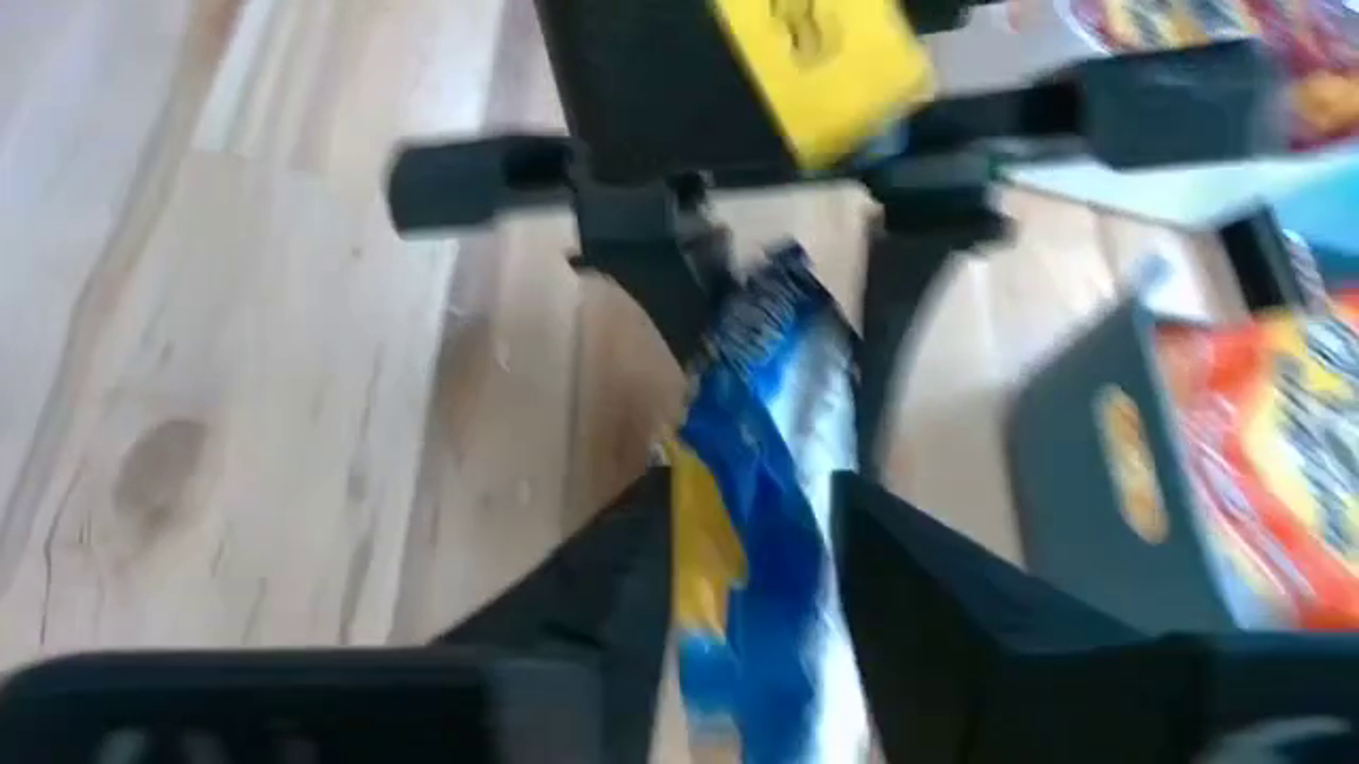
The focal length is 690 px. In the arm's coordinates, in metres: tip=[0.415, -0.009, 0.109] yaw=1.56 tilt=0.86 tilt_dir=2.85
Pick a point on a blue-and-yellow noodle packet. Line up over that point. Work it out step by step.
Blue-and-yellow noodle packet: at (761, 444)
Spot straight below the gripper: (750, 507)
Offset right in the image ≈ 0.003 m
Offset up in the image ≈ 0.011 m
Image right, in the arm's axes = (cos(yaw), sin(yaw)) = (cos(1.56), sin(1.56)) = (0.011, 1.000)
Image up, in the arm's axes = (-sin(yaw), cos(yaw)) = (-1.000, 0.011)
Move = offset right × image right + offset up × image up = 0.003 × (0.011, 1.000) + 0.011 × (-1.000, 0.011) = (-0.011, 0.003) m
Goal = tip + move = (0.415, -0.009) + (-0.011, 0.003) = (0.404, -0.006) m
Length of the move = √((-0.011)² + 0.003²) = 0.011 m
Lined up already (within 0.02 m)? 0.011 < 0.02, so yes
